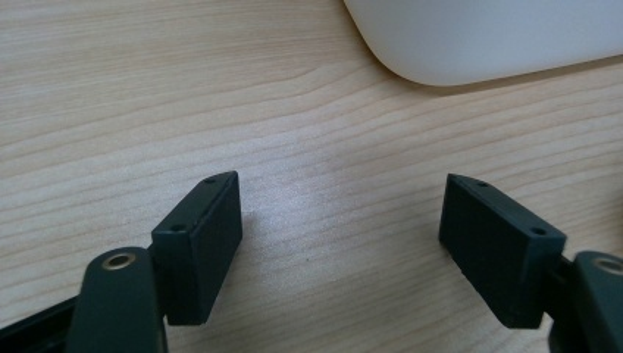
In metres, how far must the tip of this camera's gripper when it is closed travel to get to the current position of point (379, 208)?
0.015

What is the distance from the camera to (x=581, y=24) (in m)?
0.111

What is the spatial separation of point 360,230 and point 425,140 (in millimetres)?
46

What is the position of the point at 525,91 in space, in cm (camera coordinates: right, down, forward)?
(9.2, -3.7, 13.6)

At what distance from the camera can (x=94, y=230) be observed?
10.4cm

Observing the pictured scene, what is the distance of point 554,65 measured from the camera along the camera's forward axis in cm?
13.0

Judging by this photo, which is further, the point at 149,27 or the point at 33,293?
the point at 149,27

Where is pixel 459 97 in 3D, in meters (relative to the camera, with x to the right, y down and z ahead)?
(0.062, -0.033, 0.134)

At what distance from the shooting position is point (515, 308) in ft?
0.218

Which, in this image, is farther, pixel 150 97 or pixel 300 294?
pixel 150 97

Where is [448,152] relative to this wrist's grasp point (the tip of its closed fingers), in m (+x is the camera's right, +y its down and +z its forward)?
(0.043, -0.017, 0.008)

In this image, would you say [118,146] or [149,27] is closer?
[118,146]

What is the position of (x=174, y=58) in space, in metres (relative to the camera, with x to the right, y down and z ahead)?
(-0.061, -0.053, 0.140)

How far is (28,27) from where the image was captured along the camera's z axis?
0.148m

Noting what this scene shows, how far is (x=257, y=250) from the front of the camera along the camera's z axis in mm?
103

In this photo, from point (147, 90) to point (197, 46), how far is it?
0.102 feet

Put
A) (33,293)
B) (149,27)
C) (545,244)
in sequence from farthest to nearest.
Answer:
(149,27) > (33,293) > (545,244)

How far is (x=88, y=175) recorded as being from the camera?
113 mm

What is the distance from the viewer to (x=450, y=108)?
0.430ft

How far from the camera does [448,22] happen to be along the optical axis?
0.100 m

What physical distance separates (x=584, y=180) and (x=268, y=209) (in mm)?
116

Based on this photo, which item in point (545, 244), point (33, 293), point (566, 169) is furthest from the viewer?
point (566, 169)

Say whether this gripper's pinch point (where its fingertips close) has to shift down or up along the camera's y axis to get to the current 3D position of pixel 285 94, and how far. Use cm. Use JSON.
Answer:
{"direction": "up", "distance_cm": 4.1}

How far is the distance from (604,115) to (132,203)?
0.614 ft

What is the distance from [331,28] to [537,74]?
0.095 m

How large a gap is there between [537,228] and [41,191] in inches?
5.78

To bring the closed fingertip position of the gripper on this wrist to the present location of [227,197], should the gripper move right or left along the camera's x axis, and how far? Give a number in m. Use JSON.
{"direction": "left", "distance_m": 0.031}
